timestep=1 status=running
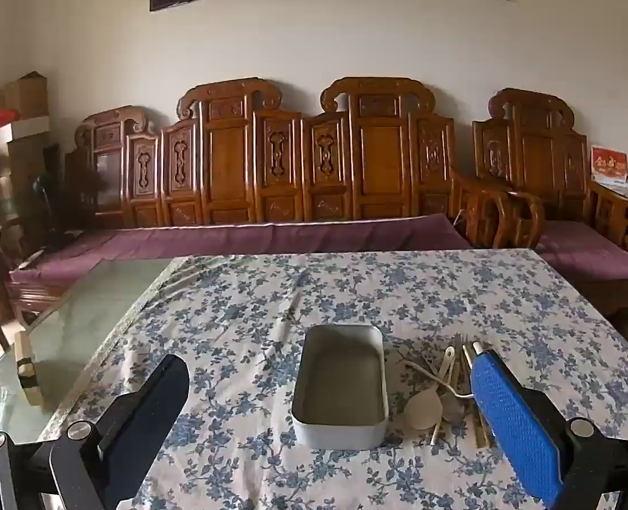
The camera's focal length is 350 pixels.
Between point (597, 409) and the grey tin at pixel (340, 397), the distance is 0.423 m.
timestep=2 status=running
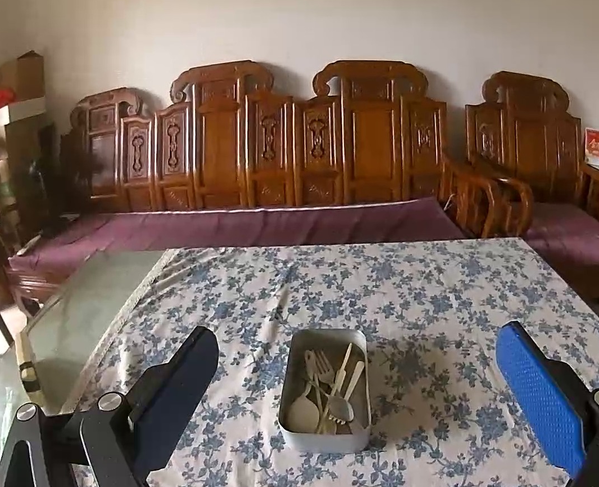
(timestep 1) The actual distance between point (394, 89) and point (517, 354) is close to 1.295 m.
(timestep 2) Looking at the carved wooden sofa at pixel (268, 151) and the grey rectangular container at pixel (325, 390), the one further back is the carved wooden sofa.
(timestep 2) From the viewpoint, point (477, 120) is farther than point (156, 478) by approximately 1.028 m.
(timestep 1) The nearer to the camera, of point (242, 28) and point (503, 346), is point (503, 346).
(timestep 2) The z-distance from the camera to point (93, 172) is 1.676 m.
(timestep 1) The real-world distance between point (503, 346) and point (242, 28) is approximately 1.668 m.
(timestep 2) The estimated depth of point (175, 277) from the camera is 0.858 m.
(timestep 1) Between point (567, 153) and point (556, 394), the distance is 1.538 m.
